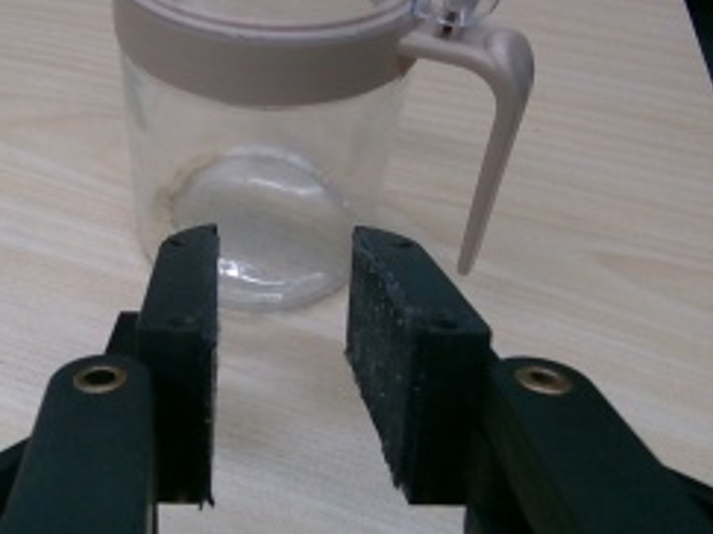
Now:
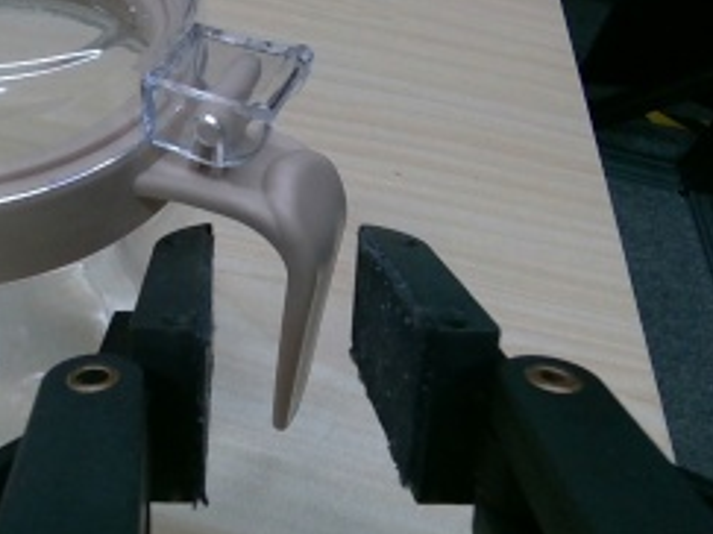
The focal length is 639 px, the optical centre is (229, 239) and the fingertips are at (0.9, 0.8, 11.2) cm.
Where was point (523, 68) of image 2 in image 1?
[651, 55]
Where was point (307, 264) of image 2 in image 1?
[513, 97]
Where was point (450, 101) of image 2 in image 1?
[581, 79]
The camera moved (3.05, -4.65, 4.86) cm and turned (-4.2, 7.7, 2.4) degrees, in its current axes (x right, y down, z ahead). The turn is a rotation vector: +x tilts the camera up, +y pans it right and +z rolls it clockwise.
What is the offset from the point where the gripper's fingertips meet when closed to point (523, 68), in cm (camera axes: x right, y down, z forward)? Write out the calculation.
Same point in image 1: (651, 55)
Lens distortion: small
Without the rotation = (651, 55) rotated by (4.2, -7.7, -2.4) degrees = (537, 4)
Parallax in y = 4 - 68 = -64 px
Pixels from centre = 4 - 239 = -235 px
Depth = (focal length · move down - pixels from centre · move ahead) / parallax = (639 · (-4.65) - (-235) · 4.86) / (-64) = (-2971.35 - (-1142.1)) / (-64) = -1829.25 / (-64) = 28.6 cm
Right of the camera = (x - centre x) · depth / focal length = (523 - 229) · 28.6 / 639 = 13.2 cm
Down from the camera = (y - centre y) · depth / focal length = (68 - 239) · 28.6 / 639 = -7.7 cm
Offset = (right, down, depth) - fingertips = (13.2, -7.7, 28.6) - (0.9, 0.8, 11.2) = (12.3, -8.5, 17.4) cm
Between the fingers? no
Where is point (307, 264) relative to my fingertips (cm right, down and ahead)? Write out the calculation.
Same point in image 1: (513, 97)
Lens distortion: small
Without the rotation = (513, 97) rotated by (4.2, -7.7, -2.4) degrees = (413, 45)
Parallax in y = 45 - 264 = -219 px
Pixels from centre = 45 - 239 = -194 px
Depth = (focal length · move down - pixels from centre · move ahead) / parallax = (639 · (-4.65) - (-194) · 4.86) / (-219) = (-2971.35 - (-942.84)) / (-219) = -2028.51 / (-219) = 9.3 cm
Right of the camera = (x - centre x) · depth / focal length = (307 - 229) · 9.3 / 639 = 1.1 cm
Down from the camera = (y - centre y) · depth / focal length = (264 - 239) · 9.3 / 639 = 0.4 cm
Offset = (right, down, depth) - fingertips = (1.1, 0.4, 9.3) - (0.9, 0.8, 11.2) = (0.2, -0.4, -1.9) cm
Between the fingers? maybe
